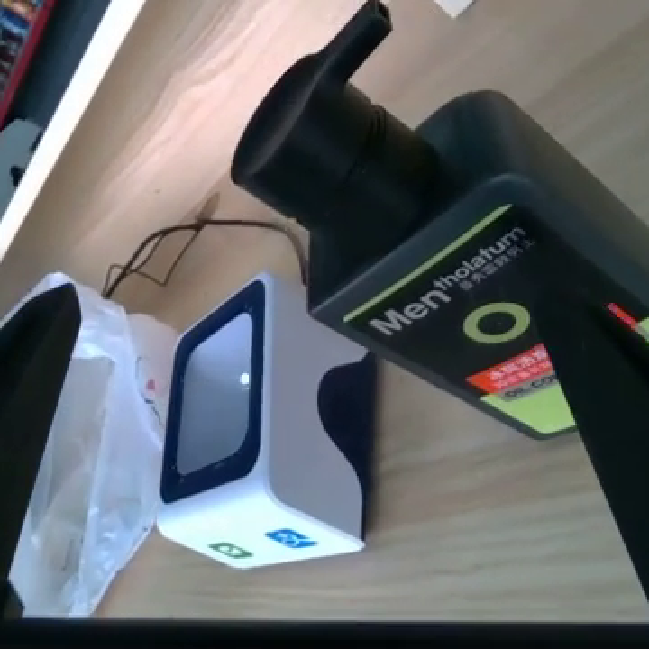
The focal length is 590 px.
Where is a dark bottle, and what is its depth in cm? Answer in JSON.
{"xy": [460, 219], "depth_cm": 12.5}
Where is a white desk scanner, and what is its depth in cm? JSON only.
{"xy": [273, 388], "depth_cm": 23.3}
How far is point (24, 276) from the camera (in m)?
0.777
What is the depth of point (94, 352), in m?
0.486
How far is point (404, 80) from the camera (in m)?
0.383
